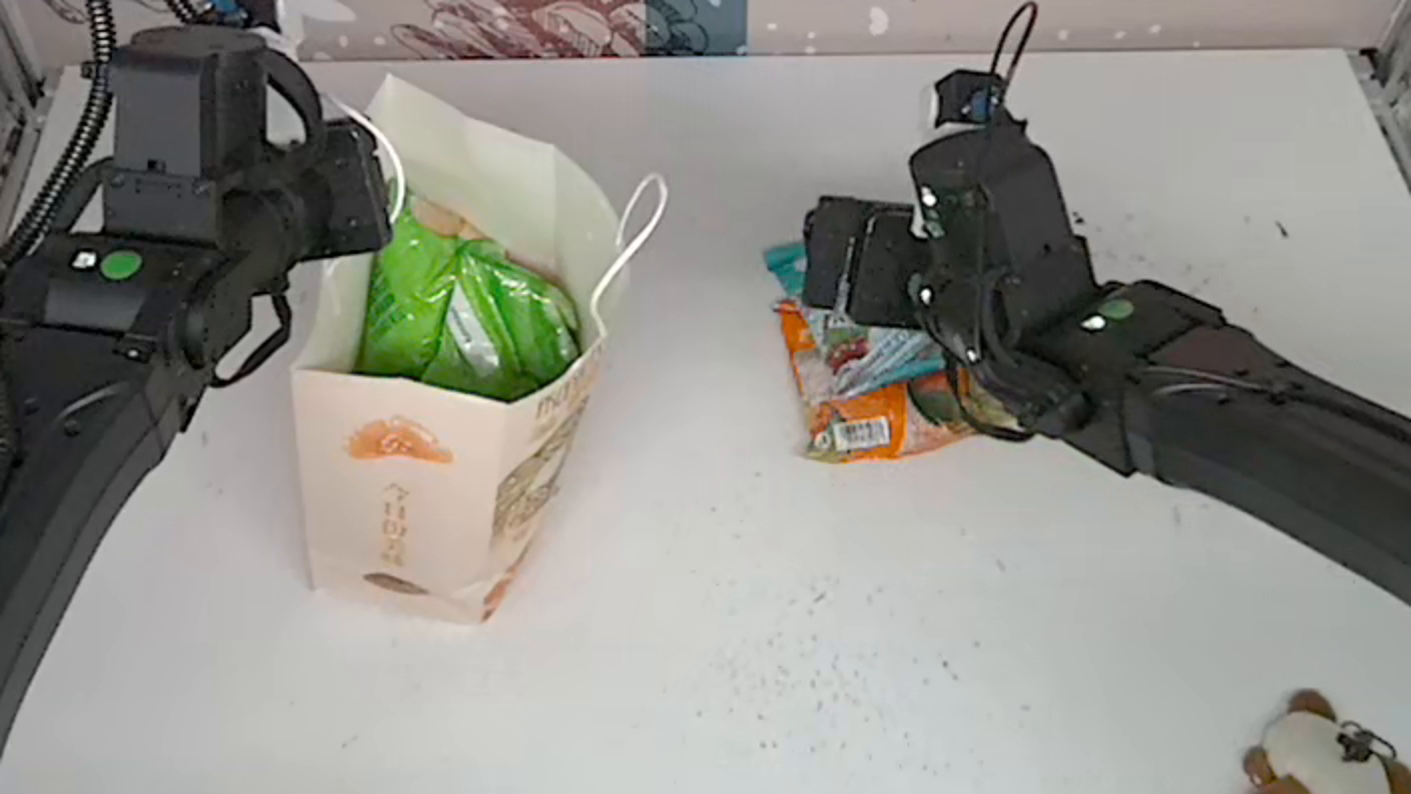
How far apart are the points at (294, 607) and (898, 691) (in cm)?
38.3
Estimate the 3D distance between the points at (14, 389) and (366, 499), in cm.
30.4
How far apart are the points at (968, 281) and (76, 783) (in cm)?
61.9
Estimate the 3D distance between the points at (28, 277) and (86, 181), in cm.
6.0
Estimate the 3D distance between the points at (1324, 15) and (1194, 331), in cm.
70.6
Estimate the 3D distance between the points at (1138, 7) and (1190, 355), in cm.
66.7
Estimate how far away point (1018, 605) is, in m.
0.938
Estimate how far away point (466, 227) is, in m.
0.934
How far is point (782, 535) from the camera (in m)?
0.955
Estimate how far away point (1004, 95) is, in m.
0.789
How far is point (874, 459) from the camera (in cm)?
97.9
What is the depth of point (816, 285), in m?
0.825
